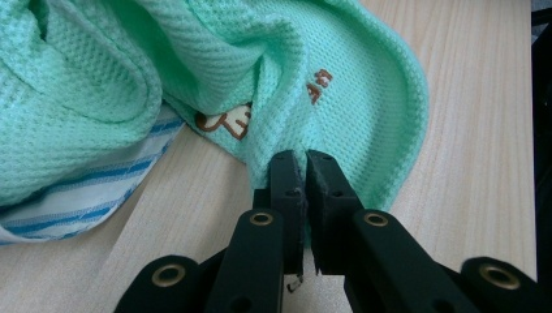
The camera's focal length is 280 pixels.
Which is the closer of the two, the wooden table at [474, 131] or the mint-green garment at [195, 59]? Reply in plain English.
Checking the wooden table at [474, 131] against the mint-green garment at [195, 59], the one with less depth is the mint-green garment.
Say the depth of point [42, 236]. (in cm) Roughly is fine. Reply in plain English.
The z-distance from the camera to point [42, 236] is 9 centimeters.
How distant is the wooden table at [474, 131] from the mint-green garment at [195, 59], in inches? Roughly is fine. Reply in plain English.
The actual distance between the mint-green garment at [195, 59] and the wooden table at [474, 131] is close to 5 inches.
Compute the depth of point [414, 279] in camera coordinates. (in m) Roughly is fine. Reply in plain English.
In this image, the depth of point [414, 279] is roughly 0.05 meters.
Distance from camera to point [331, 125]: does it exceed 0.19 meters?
no
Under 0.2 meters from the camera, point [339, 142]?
yes
